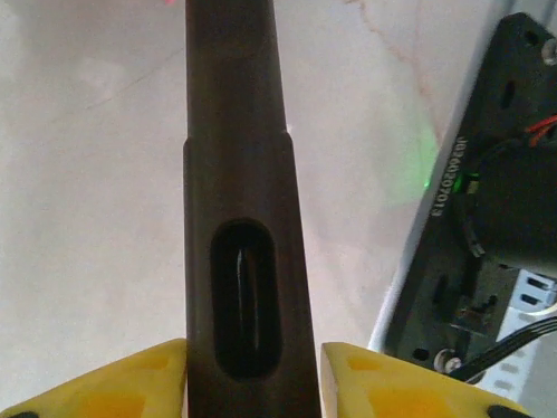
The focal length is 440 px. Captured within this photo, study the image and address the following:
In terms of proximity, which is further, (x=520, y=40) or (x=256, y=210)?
(x=520, y=40)

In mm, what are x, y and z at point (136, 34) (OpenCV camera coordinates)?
(-54, -67, 163)

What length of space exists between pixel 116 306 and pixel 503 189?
17.6 centimetres

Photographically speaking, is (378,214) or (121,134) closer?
(121,134)

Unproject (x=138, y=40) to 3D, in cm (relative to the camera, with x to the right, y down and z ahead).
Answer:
(-5.3, -6.4, 16.3)

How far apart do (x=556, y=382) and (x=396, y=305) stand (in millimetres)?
156

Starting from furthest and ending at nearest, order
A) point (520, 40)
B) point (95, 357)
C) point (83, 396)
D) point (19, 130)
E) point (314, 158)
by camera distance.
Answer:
1. point (520, 40)
2. point (314, 158)
3. point (95, 357)
4. point (19, 130)
5. point (83, 396)

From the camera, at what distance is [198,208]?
0.078 meters

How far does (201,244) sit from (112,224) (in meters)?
0.105

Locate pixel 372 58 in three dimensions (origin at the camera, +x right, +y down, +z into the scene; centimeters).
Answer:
(4.4, -7.1, 20.9)

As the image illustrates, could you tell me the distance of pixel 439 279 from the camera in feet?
0.770

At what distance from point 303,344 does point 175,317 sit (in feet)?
0.391

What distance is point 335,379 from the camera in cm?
7.6

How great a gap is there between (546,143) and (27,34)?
10.49 inches

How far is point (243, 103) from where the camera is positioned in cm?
8.1

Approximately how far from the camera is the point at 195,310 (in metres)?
0.075

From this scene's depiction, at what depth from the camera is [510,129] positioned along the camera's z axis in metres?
0.244

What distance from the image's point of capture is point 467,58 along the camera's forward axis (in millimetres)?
235

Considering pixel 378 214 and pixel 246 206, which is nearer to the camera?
pixel 246 206

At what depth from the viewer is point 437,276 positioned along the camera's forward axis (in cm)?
23.4

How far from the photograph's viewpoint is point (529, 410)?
0.295 meters

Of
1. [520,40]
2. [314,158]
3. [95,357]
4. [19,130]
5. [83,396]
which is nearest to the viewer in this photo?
[83,396]
